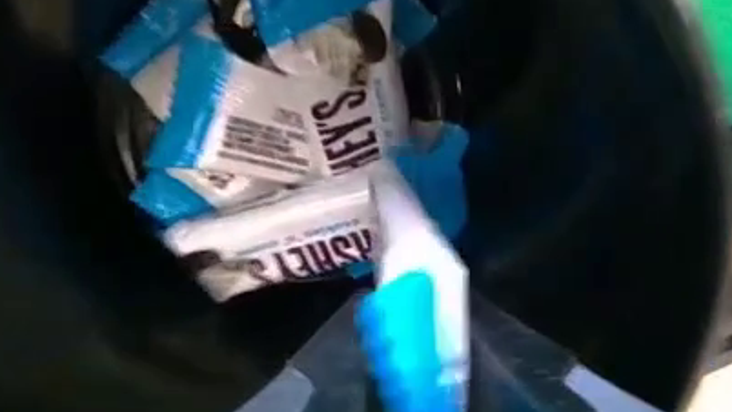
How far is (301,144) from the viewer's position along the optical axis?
0.152 meters

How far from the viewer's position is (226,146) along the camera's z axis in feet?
0.487

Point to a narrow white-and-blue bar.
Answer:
(416, 339)

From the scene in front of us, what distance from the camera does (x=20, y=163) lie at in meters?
0.135

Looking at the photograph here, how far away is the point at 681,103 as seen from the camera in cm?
7.9

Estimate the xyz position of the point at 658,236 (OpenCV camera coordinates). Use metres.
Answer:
(0.047, 0.005, 0.094)

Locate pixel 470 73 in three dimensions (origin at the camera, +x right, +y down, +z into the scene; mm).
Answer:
(29, -36, 161)

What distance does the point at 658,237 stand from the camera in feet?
0.309

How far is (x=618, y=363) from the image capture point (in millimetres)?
103

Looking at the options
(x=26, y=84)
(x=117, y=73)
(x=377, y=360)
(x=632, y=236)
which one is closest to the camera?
(x=377, y=360)

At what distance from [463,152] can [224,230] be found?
0.230 ft

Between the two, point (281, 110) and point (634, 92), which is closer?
point (634, 92)

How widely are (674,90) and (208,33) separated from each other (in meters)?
0.110

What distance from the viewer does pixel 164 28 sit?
0.523ft

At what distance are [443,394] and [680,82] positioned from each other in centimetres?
5.2

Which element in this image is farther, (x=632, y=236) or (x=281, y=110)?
(x=281, y=110)

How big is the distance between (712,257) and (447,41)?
10.0 centimetres

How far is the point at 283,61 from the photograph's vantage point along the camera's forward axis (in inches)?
5.49
